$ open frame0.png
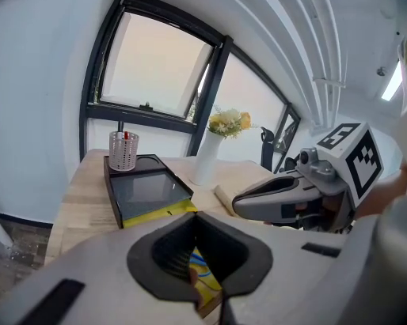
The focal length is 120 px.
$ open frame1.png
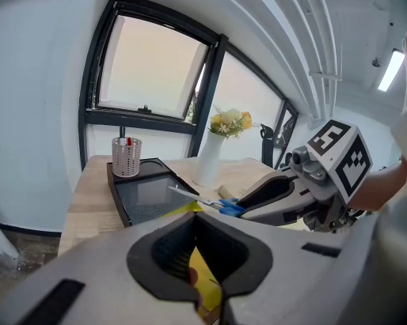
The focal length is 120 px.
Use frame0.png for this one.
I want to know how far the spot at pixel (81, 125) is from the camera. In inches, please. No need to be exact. 20 in or so.
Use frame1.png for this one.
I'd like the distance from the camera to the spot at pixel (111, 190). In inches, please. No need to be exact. The depth is 12 in.
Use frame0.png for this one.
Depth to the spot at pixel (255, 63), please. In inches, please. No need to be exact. That's 41 in.
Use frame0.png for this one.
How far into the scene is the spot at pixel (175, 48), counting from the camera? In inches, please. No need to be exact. About 29 in from the camera.
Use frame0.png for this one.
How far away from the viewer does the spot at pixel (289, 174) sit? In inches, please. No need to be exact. Approximately 6 in.
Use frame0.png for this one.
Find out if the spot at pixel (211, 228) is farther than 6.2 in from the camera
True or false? False.
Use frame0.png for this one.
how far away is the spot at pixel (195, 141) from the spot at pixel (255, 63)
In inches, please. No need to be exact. ~44 in
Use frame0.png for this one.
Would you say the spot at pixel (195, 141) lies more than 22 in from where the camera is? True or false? True.
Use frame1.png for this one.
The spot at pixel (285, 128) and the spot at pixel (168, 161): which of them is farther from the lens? The spot at pixel (285, 128) is more distant.
